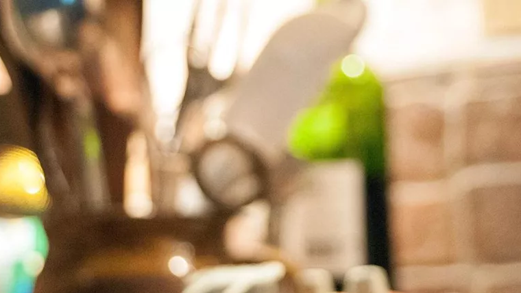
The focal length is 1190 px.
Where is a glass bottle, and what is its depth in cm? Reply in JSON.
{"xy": [341, 176], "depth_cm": 73.2}
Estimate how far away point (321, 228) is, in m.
0.736
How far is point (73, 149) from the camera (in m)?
0.555
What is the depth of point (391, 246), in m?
0.790
